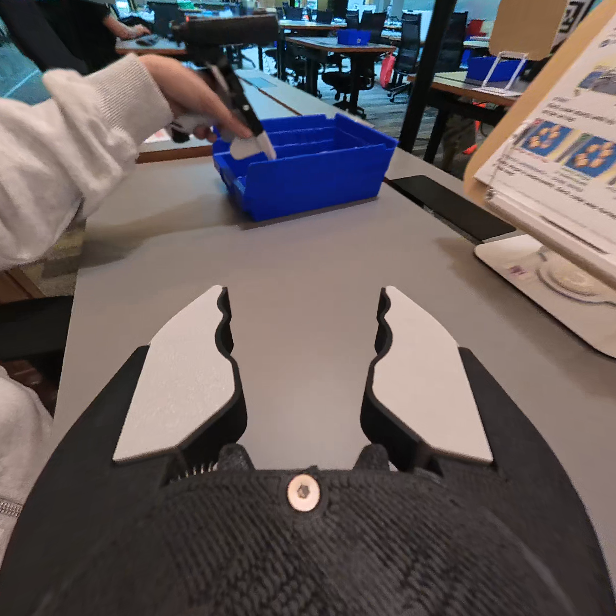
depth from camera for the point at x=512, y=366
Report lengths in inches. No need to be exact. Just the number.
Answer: 12
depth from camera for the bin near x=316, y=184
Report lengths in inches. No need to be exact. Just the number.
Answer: 18
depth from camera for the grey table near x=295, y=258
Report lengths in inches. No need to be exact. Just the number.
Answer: 16
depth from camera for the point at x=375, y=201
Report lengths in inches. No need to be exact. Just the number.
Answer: 21
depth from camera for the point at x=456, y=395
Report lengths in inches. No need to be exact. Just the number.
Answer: 3
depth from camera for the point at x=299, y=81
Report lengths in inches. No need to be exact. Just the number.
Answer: 159
